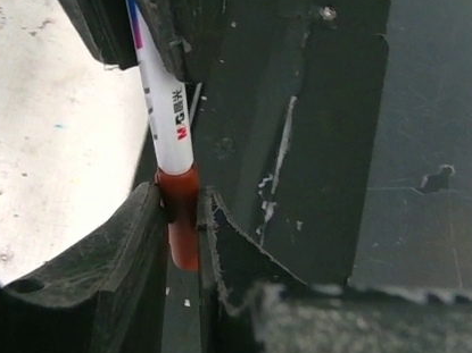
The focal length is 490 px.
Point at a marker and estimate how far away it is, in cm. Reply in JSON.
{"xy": [176, 177], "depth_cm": 13.4}
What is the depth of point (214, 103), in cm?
32.6
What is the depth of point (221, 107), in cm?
32.7
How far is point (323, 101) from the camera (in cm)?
35.0
